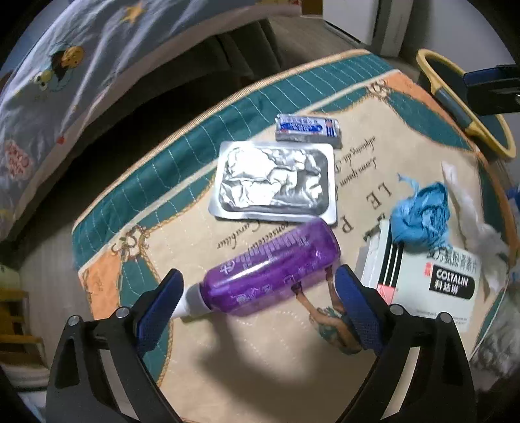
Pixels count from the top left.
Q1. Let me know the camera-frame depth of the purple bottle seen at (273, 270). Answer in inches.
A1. 4.5 in

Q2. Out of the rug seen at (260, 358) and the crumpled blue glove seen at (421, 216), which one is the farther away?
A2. the rug

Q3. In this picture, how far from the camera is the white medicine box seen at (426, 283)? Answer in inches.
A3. 3.9 in

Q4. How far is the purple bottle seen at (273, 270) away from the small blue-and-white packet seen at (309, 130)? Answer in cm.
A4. 11.8 cm

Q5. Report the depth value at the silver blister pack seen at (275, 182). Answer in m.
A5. 0.148 m

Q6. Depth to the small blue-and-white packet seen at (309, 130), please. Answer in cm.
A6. 15.7 cm

